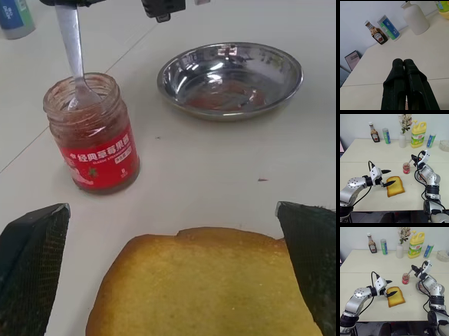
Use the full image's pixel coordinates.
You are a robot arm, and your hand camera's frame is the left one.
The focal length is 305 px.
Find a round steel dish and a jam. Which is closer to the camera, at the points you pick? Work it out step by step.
Round steel dish: at (231, 79), depth ≈ 33.0 cm
Jam: at (92, 133), depth ≈ 20.8 cm
Depths: 20.8 < 33.0
Closer to the camera: jam
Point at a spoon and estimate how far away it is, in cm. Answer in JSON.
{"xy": [73, 54], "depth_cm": 20.0}
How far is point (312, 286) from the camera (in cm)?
8.1
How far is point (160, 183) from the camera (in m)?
0.255
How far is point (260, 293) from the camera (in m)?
0.153
